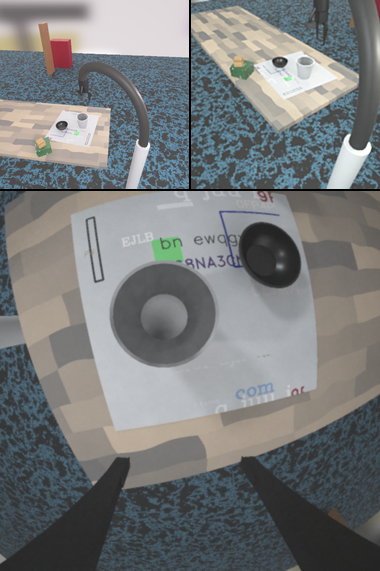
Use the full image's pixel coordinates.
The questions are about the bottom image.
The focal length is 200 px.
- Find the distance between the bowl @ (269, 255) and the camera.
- 22.9 centimeters
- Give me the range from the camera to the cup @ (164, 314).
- 23.7 centimeters
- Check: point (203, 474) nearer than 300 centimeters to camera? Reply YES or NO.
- YES
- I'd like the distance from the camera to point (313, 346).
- 27.9 centimeters
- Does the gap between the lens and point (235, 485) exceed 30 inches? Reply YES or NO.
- YES
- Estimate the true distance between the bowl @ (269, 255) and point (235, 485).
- 146.8 centimeters
